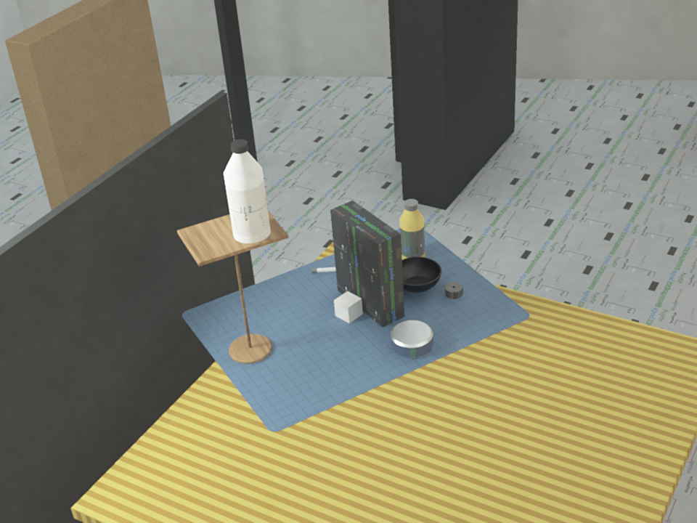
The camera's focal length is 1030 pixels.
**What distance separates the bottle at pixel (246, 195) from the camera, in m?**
1.83

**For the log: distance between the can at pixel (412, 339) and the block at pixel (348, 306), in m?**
0.17

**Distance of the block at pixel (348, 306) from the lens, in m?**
2.12

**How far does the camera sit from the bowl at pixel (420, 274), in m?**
2.25

